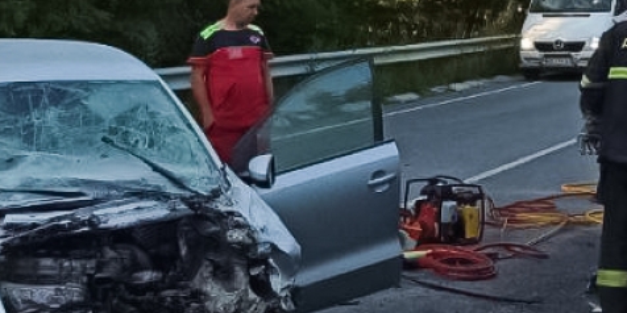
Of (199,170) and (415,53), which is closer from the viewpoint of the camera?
(199,170)

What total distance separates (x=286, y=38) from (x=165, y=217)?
63.0 feet

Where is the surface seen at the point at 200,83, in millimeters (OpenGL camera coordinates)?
(-634, 412, -9115)

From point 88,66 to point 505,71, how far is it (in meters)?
26.2

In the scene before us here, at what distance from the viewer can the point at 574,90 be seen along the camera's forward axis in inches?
1067

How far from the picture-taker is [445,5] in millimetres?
38050

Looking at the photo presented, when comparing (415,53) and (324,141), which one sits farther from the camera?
(415,53)

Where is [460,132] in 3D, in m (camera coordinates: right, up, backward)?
(1.74, 0.29, -18.90)

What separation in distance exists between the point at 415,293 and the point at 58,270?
3.88 metres

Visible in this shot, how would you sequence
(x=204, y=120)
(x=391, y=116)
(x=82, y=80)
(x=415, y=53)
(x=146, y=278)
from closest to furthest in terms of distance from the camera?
(x=146, y=278)
(x=82, y=80)
(x=204, y=120)
(x=391, y=116)
(x=415, y=53)

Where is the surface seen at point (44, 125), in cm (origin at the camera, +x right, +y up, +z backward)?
(-111, 13, -669)

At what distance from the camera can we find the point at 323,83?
7519 millimetres

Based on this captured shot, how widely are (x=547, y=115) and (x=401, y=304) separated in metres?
13.0

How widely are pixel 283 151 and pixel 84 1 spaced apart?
1325 centimetres

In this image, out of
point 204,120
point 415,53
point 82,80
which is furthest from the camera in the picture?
point 415,53

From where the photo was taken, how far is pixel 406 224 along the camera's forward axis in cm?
1067

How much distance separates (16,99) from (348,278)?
65.2 inches

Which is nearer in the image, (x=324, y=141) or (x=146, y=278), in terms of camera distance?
(x=146, y=278)

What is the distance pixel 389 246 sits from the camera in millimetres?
7510

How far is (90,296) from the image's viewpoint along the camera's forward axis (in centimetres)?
560

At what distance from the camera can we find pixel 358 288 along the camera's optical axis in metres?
7.30

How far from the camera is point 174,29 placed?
2241 centimetres

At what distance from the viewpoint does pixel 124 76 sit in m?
7.12
